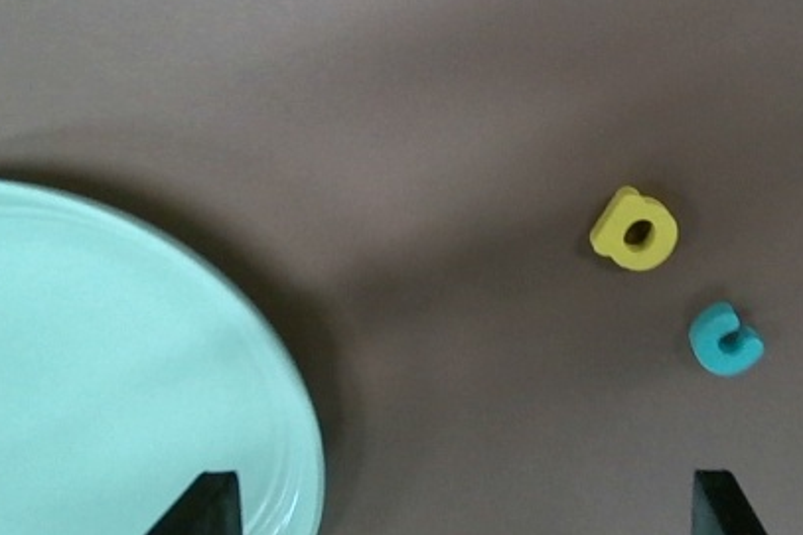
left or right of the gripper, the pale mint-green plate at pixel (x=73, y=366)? left
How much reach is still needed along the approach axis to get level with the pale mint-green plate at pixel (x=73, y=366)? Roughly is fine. 9 centimeters
